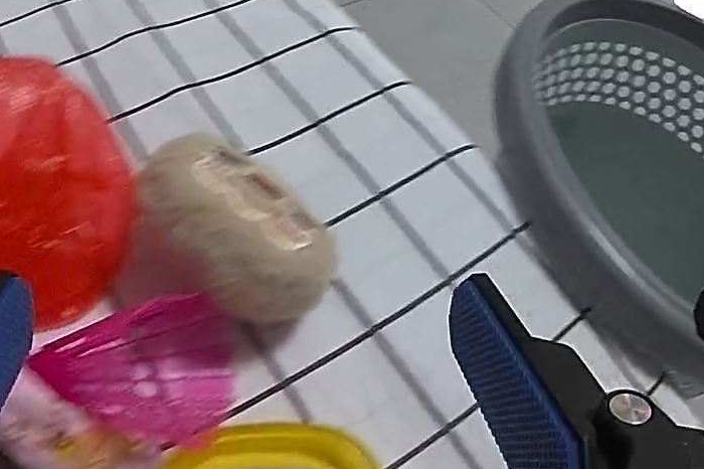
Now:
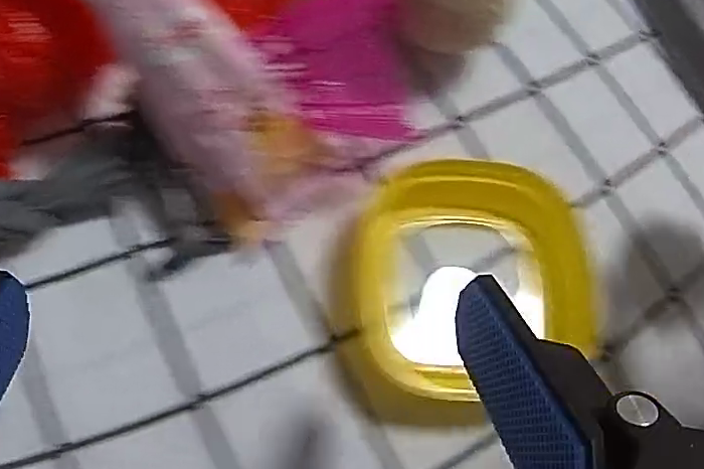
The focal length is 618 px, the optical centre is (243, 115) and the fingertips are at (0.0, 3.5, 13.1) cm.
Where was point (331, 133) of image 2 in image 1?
[142, 428]
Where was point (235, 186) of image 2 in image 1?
out of view
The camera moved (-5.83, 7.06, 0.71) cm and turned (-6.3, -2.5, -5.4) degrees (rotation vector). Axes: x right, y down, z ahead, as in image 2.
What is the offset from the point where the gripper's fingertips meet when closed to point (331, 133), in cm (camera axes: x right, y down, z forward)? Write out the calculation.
In image 1: (142, 428)
Lens distortion: too large to triangulate
Estimated depth: about 17.8 cm
Right of the camera = (x - centre x) * depth / focal length = (331 - 243) * 17.8 / 618 = 2.5 cm
Down from the camera = (y - centre y) * depth / focal length = (133 - 115) * 17.8 / 618 = 0.5 cm
From the fingertips = (right, down, depth) - fingertips = (2.5, 0.5, 17.8) - (0.0, 3.5, 13.1) = (2.5, -3.0, 4.7) cm
Is that point where the fingertips would close? no
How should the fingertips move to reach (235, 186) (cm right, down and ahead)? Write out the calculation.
In image 1: out of view, so can't triangulate
Estimated depth: about 16.6 cm
Right of the camera = (x - centre x) * depth / focal length = (235 - 243) * 16.6 / 618 = -0.2 cm
Down from the camera = (y - centre y) * depth / focal length = (186 - 115) * 16.6 / 618 = 1.9 cm
From the fingertips = (right, down, depth) - fingertips = (-0.2, 1.9, 16.6) - (0.0, 3.5, 13.1) = (-0.2, -1.6, 3.5) cm
Is that point where the fingertips would close? no
